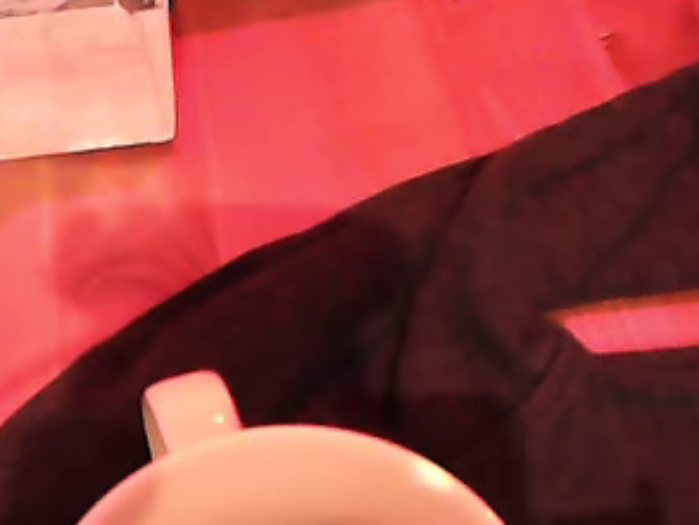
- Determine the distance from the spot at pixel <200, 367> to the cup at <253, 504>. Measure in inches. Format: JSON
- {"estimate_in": 2.8}
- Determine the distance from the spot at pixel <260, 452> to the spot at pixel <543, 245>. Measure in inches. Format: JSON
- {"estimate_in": 5.2}
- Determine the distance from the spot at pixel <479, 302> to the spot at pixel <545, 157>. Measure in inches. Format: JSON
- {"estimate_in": 2.0}
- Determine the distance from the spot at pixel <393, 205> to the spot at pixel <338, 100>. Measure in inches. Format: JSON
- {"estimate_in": 2.9}
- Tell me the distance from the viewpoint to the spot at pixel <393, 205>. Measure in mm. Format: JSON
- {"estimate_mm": 288}
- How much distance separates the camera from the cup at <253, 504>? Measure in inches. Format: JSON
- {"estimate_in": 7.4}
